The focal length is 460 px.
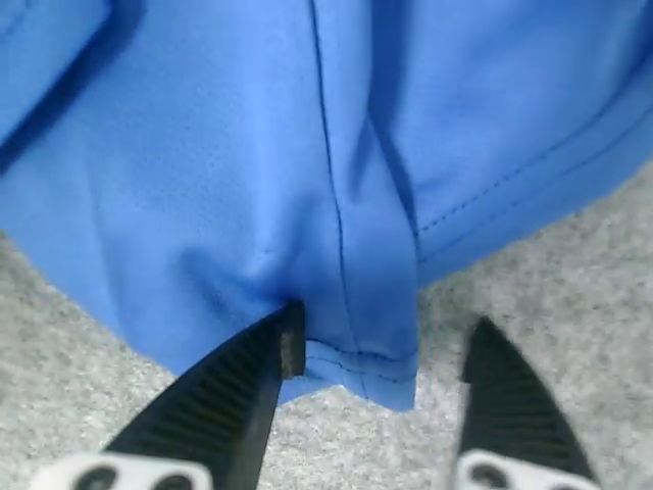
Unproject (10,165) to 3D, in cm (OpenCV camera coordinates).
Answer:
(-7.5, -1.8, 10.6)

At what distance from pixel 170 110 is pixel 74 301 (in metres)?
0.060

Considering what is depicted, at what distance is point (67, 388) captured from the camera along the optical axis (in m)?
0.139

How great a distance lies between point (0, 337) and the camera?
0.131 metres

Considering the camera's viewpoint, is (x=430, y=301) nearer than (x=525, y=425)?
No

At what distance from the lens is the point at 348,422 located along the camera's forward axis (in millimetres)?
143

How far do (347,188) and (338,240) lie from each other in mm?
14

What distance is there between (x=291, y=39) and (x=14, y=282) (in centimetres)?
9.7

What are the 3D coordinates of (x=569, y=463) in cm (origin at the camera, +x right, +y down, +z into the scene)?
(3.9, 3.6, 7.7)

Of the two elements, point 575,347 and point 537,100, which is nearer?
point 537,100

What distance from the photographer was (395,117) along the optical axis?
0.099 m

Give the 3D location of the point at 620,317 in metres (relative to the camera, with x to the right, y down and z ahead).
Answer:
(0.076, 0.019, 0.124)

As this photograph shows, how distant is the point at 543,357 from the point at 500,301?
24mm

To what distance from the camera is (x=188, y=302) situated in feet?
0.394

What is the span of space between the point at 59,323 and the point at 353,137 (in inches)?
3.80

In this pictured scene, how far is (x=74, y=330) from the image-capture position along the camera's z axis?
5.07 inches

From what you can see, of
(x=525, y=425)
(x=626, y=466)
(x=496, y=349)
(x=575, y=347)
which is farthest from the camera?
(x=626, y=466)

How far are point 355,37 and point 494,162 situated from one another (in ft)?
0.138

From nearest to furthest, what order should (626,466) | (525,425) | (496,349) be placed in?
(525,425), (496,349), (626,466)

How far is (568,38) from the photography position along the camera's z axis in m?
0.094

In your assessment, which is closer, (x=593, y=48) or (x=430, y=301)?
(x=593, y=48)

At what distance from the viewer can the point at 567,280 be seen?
0.389ft

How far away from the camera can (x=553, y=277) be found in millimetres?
118
